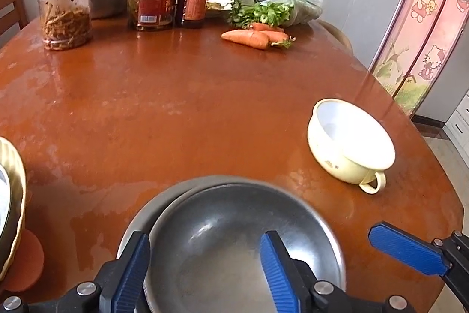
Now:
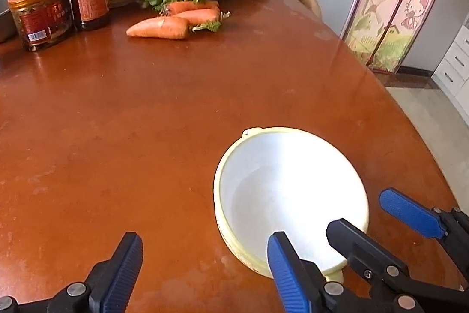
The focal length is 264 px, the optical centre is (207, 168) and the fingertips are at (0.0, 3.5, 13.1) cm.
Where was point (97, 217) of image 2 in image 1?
[220, 135]
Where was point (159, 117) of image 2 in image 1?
[257, 90]
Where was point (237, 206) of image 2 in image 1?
[320, 137]
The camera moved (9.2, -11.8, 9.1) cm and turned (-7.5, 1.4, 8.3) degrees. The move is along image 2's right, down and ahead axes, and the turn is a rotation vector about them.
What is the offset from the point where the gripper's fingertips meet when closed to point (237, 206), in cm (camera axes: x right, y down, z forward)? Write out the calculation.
Match in image 1: (320, 137)
Lens distortion: small
With the camera's turn undone = (320, 137) rotated by (7.5, -1.4, -8.3) degrees = (307, 86)
Disparity in y = 86 - 206 = -120 px
Pixels from centre = 86 - 168 = -82 px
Depth = (focal length · move down - pixels from centre · move ahead) / disparity = (264 · (-11.8) - (-82) · 9.1) / (-120) = (-3115.2 - (-746.2)) / (-120) = -2369 / (-120) = 19.7 cm
Right of the camera = (x - centre x) · depth / focal length = (237 - 207) · 19.7 / 264 = 2.2 cm
Down from the camera = (y - centre y) · depth / focal length = (206 - 168) · 19.7 / 264 = 2.8 cm
From the fingertips = (right, down, depth) - fingertips = (2.2, 2.8, 19.7) - (0.0, 3.5, 13.1) = (2.2, -0.7, 6.6) cm
Between the fingers? no
